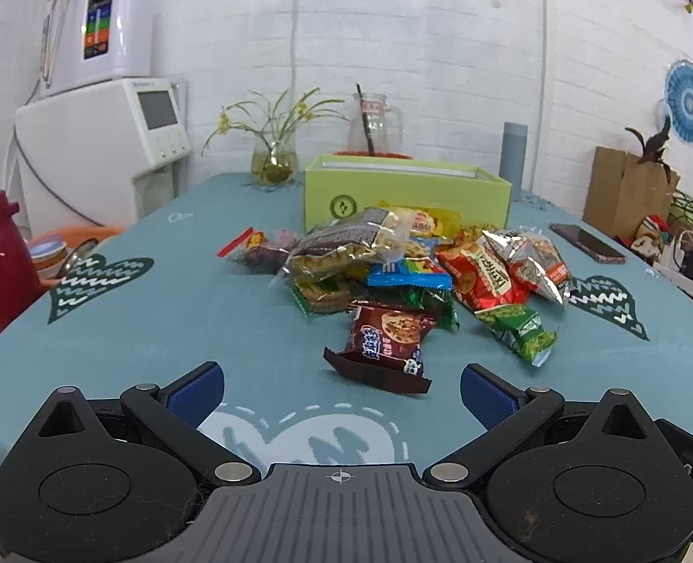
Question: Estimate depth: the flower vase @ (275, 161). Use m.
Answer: 0.788

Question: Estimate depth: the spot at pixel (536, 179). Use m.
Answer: 0.928

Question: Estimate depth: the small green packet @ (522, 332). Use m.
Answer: 0.265

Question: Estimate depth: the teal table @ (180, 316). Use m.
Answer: 0.308

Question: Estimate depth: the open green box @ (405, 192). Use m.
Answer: 0.466

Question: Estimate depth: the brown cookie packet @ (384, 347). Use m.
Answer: 0.243

